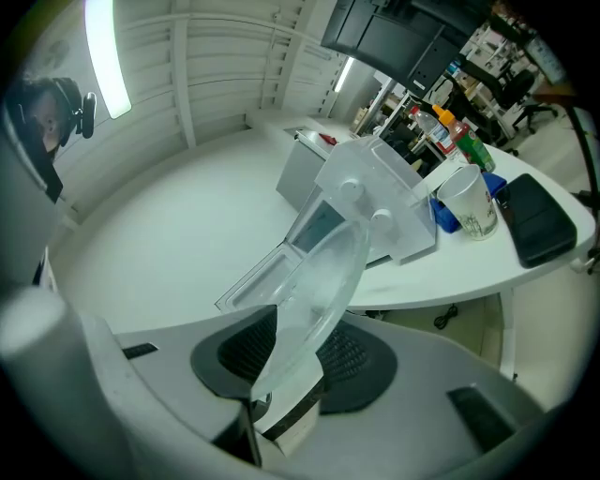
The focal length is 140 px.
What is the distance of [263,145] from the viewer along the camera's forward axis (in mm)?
1730

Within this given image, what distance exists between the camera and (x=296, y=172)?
3.582 ft

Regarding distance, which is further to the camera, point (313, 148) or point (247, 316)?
point (313, 148)

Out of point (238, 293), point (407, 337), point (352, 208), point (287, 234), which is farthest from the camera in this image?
point (287, 234)

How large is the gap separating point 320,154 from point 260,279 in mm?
884

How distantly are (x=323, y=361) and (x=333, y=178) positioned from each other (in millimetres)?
310

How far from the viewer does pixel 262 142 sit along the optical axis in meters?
1.76

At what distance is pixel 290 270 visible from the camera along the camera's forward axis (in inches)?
21.38

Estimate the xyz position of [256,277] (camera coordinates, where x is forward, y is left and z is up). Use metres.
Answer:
(0.492, 0.157, -0.141)

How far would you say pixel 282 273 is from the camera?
1.741 ft

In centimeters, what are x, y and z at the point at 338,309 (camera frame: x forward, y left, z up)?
(7.6, -2.3, -4.2)

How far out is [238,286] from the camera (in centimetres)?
46.4

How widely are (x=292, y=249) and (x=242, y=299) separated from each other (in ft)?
0.87

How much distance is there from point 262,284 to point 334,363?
0.45 metres

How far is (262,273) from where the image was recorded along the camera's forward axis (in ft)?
1.66

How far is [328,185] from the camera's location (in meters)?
0.31

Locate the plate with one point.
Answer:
[322,273]

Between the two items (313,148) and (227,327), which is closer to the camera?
(227,327)
